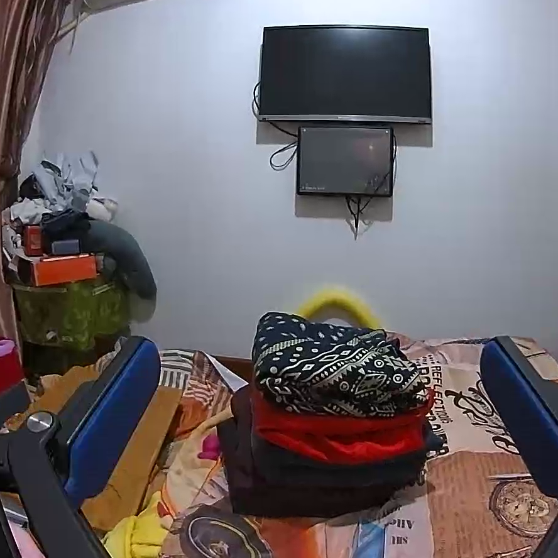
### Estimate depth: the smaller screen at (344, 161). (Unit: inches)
Roughly 60.5 inches

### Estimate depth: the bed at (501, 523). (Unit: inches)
Roughly 14.1 inches

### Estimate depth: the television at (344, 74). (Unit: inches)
Roughly 59.3 inches

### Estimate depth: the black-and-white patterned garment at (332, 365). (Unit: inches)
Roughly 16.2 inches

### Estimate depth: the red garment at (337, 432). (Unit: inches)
Roughly 16.1 inches

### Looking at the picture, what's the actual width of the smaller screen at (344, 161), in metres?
Roughly 0.399 metres

